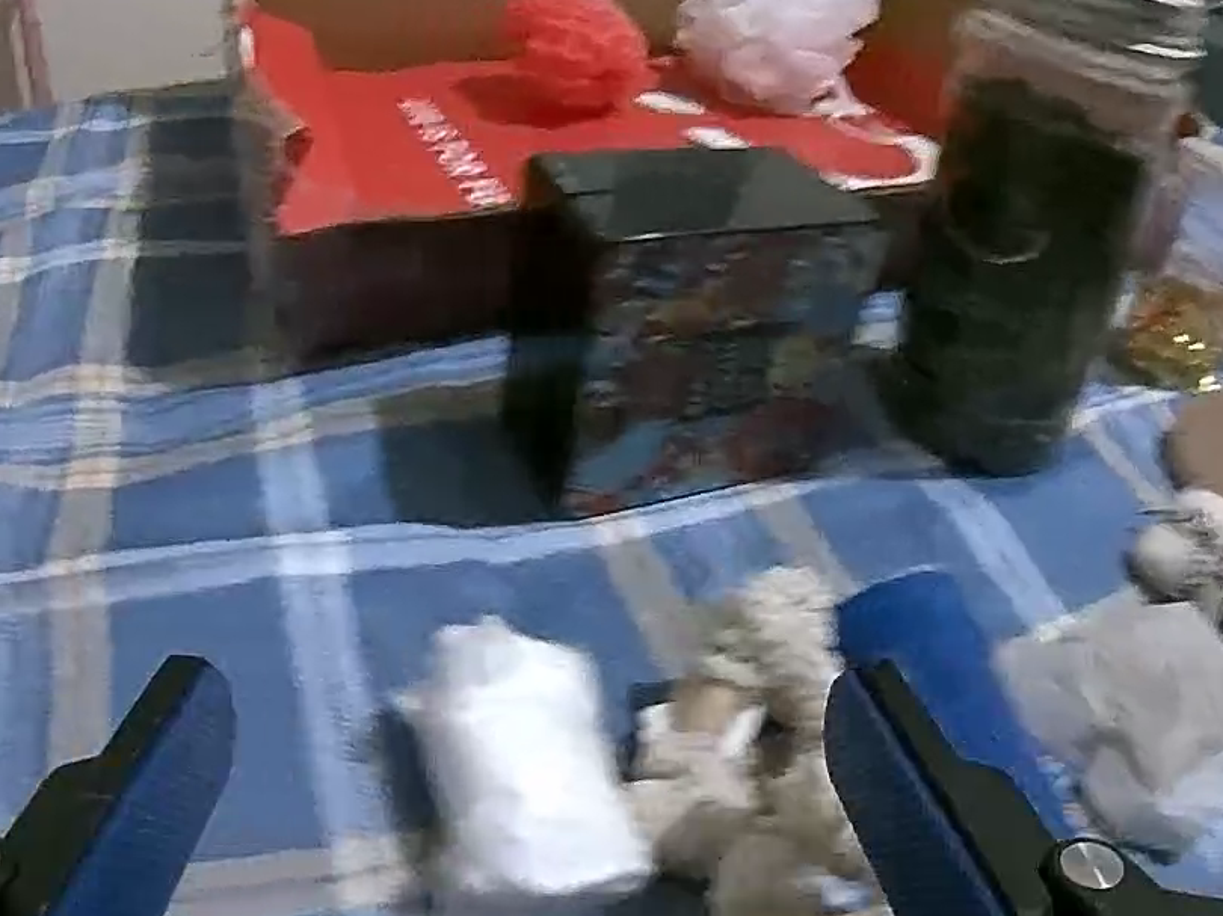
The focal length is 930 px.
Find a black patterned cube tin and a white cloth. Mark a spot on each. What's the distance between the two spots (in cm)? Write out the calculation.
Black patterned cube tin: at (686, 290), depth ≈ 17.1 cm
White cloth: at (544, 848), depth ≈ 11.5 cm
Offset across the image ≈ 8.6 cm
Depth offset = 17.1 − 11.5 = 5.6 cm
Distance = √(offset across the image² + depth offset²) = √(8.6² + 5.6²) = 10.3 cm
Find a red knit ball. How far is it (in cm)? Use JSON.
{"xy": [577, 44], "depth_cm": 35.9}
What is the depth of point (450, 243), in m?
0.22
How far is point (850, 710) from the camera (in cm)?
9.6
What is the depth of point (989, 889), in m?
0.06
